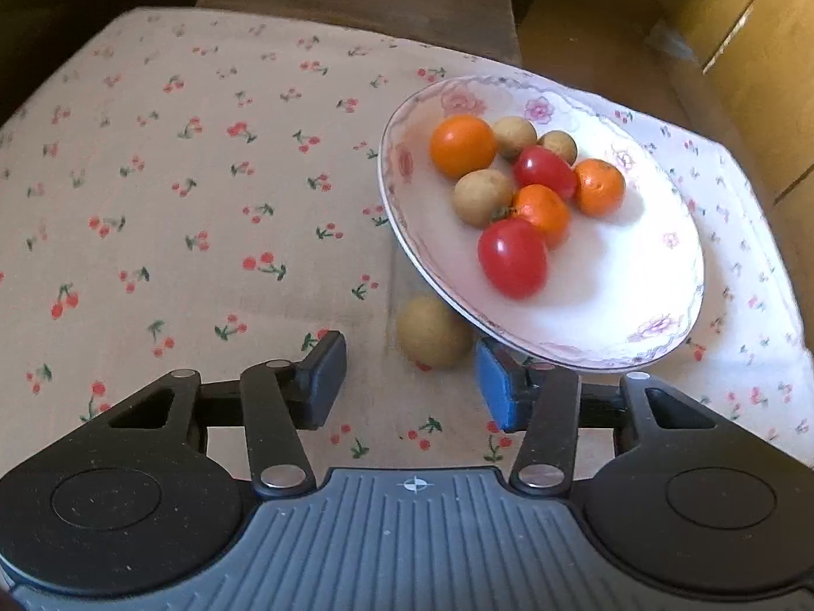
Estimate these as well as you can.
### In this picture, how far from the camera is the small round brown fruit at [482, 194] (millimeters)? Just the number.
197

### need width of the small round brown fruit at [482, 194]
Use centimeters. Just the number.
2.4

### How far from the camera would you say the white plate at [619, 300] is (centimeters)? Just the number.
20.9

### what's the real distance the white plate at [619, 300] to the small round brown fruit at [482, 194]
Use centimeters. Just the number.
9.2

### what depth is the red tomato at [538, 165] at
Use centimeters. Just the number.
21.8

